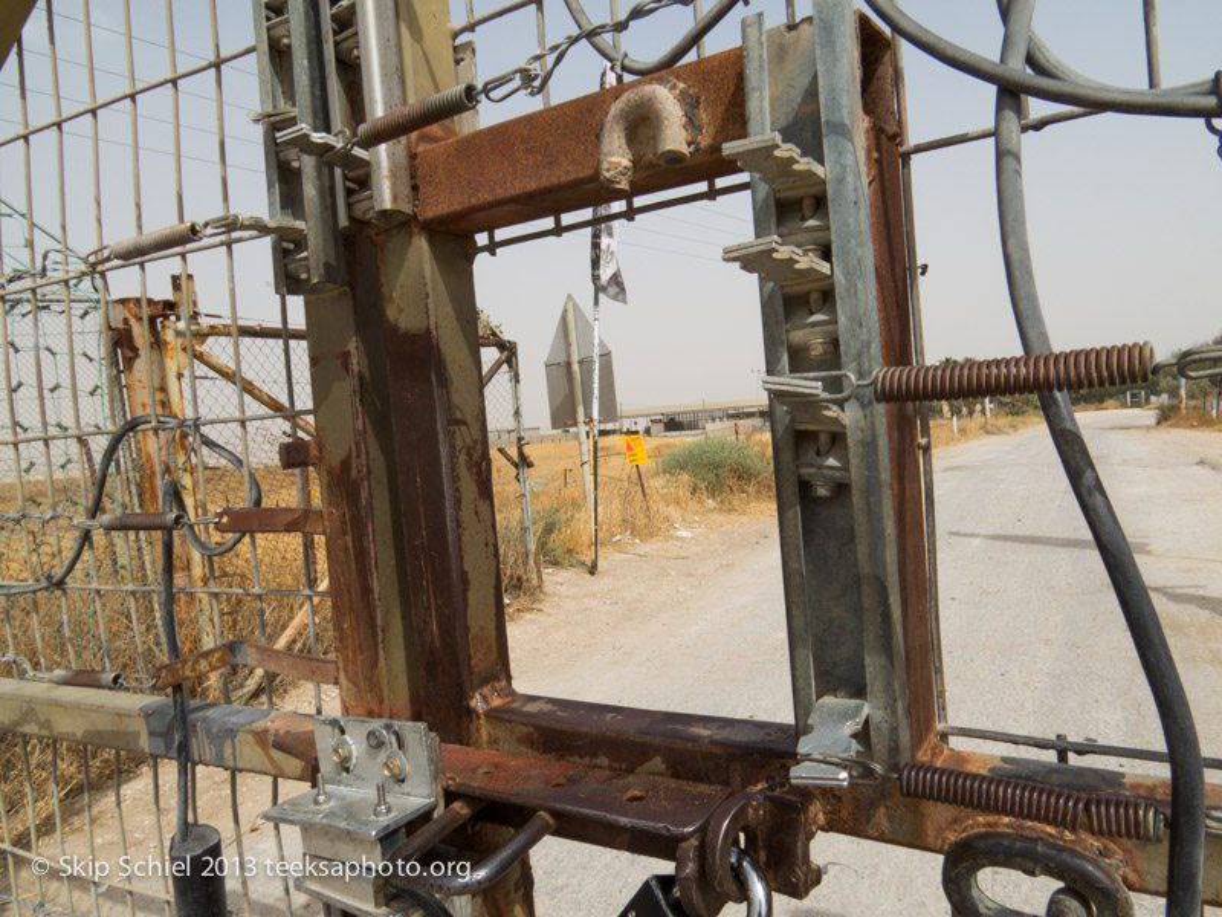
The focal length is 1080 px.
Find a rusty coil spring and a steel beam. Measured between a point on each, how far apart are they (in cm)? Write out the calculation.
Rusty coil spring: pixel (1018, 375), depth ≈ 41.3 cm
Steel beam: pixel (572, 153), depth ≈ 55.6 cm
Difference across the image ≈ 21.5 cm
Depth difference = 55.6 − 41.3 = 14.3 cm
Straight-line distance = √(difference across the image² + depth difference²) = √(21.5² + 14.3²) = 25.8 cm
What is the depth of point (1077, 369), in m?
0.40
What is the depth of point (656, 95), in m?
0.52
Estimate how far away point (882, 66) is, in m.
0.54
